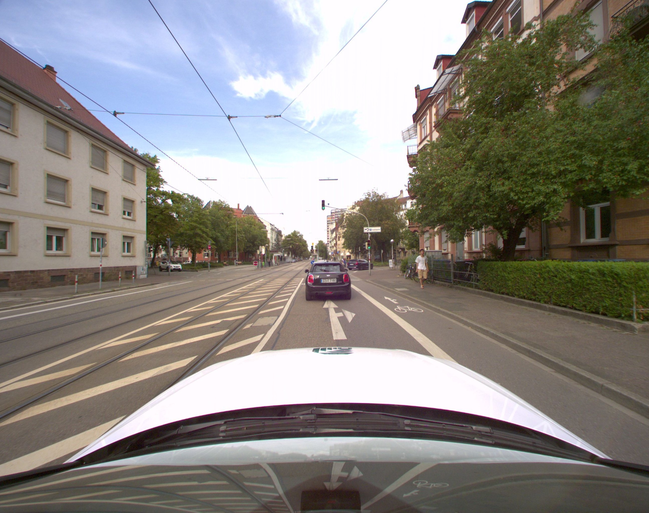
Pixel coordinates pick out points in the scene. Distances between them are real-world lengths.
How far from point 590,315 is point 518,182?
3.20 meters

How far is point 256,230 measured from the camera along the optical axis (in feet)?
236

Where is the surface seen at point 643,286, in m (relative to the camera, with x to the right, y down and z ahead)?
(5.72, 0.57, 4.42)

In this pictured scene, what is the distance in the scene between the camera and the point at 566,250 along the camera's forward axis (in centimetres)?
1049

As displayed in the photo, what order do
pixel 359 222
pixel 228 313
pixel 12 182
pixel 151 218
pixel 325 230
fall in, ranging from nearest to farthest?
1. pixel 228 313
2. pixel 12 182
3. pixel 151 218
4. pixel 359 222
5. pixel 325 230

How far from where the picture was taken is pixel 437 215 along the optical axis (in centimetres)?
842

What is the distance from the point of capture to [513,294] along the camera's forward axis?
7.18 metres

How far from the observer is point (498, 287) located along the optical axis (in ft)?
25.6

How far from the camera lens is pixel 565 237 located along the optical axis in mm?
10506

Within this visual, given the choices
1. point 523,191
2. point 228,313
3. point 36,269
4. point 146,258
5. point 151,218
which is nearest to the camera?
point 523,191

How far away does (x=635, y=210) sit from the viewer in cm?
823

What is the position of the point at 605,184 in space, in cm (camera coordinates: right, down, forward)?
(563, -141, 495)

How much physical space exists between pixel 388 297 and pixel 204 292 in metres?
8.71

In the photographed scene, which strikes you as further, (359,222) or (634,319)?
(359,222)

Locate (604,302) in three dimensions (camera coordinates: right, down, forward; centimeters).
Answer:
(541, 92, 476)

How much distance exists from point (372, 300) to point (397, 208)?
38665 mm

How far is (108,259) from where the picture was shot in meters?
17.9

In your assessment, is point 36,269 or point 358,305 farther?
point 36,269

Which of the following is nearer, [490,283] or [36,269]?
[490,283]

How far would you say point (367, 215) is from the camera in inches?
1639

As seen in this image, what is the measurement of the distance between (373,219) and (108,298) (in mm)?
39539

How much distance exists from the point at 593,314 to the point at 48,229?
23602 mm

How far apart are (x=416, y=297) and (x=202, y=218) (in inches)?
1663
